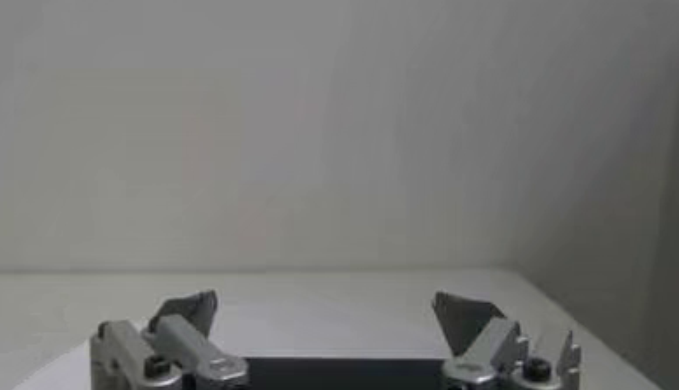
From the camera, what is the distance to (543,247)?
73.7 cm

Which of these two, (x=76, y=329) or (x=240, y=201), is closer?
(x=76, y=329)

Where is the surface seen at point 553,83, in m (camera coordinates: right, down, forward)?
(0.254, -0.134, 0.693)

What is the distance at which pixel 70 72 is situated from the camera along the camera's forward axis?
621 mm

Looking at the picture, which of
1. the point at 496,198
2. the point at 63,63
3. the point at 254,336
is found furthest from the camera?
the point at 496,198

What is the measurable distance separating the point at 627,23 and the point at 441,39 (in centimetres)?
22.4

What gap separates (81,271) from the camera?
666 millimetres

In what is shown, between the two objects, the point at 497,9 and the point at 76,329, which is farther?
the point at 497,9

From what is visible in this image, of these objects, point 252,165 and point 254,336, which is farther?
point 252,165

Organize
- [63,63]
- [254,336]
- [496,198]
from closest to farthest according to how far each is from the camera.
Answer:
[254,336] → [63,63] → [496,198]

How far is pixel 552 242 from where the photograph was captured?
2.419 ft

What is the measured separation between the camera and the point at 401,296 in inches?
24.72

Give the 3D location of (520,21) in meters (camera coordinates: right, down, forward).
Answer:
(0.210, -0.202, 0.672)

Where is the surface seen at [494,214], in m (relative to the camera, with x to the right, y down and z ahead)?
(0.188, 0.023, 0.719)

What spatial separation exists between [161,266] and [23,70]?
27.4 cm

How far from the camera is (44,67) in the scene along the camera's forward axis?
2.022ft

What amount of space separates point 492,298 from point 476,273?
8.0 centimetres

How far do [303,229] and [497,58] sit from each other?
305 mm

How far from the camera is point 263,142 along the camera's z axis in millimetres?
663

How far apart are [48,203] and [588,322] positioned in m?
0.69

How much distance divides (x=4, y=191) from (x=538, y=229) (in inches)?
25.28

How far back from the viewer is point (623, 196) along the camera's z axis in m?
0.74

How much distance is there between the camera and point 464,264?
726 millimetres
